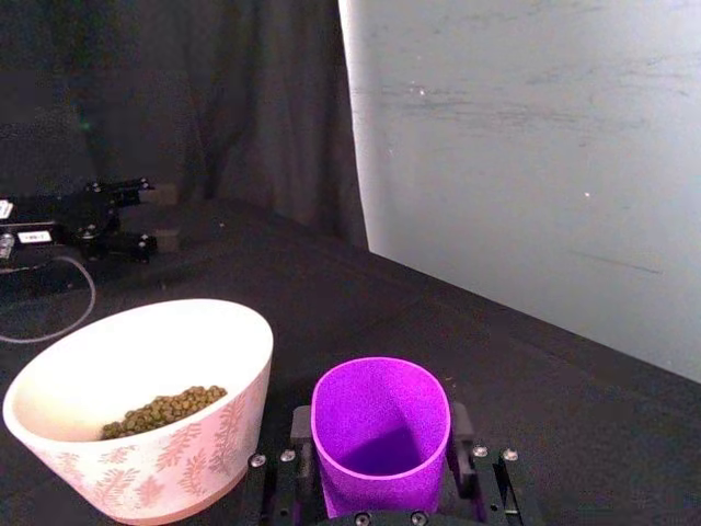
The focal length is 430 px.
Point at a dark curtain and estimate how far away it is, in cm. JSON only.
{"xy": [218, 100], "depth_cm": 83.6}
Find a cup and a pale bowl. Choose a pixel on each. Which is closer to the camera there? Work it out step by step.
Cup: at (380, 421), depth ≈ 17.2 cm
Pale bowl: at (142, 363), depth ≈ 29.0 cm
Depths: 17.2 < 29.0
Closer: cup
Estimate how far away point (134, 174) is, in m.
0.80
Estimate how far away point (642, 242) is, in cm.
57.2
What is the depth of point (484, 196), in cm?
74.7
